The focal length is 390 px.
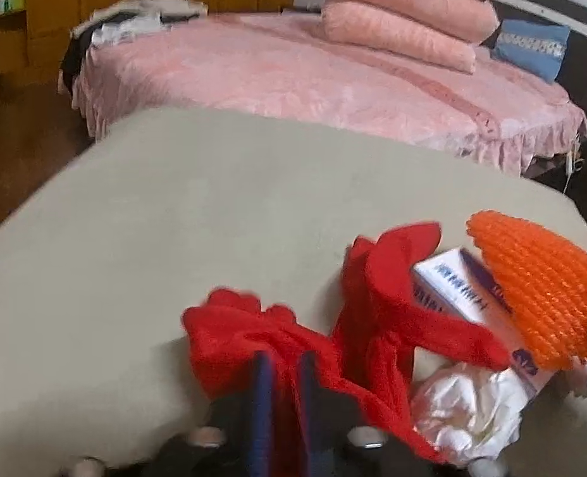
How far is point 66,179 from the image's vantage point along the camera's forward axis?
0.308m

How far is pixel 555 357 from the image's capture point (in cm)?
14.0

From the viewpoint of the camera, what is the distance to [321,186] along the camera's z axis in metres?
0.340

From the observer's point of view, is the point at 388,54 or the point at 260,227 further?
the point at 388,54

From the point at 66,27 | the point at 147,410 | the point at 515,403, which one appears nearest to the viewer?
the point at 515,403

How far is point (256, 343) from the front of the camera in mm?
136

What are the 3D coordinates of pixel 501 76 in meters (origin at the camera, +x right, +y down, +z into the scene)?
(0.967, -0.772, 1.513)

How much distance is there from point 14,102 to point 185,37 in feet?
5.709

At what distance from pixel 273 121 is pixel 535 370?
1.256 feet

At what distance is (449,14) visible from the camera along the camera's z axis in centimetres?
114.3

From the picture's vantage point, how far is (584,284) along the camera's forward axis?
0.154 m

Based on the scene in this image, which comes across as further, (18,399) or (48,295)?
(48,295)

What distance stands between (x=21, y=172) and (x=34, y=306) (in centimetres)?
154.8

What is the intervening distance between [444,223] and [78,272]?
0.951ft

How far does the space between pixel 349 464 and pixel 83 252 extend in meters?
0.232

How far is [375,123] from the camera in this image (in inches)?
25.88

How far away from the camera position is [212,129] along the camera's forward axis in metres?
0.414

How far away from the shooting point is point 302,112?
2.030 ft

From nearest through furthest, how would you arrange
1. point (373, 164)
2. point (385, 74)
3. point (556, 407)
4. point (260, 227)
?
point (556, 407)
point (260, 227)
point (373, 164)
point (385, 74)

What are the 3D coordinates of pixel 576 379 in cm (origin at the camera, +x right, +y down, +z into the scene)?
(16.7, 7.8, 17.2)

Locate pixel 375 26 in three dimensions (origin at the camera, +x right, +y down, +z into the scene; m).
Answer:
(0.292, -0.758, 1.216)

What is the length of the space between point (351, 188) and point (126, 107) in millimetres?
769

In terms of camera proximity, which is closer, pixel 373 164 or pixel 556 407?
pixel 556 407
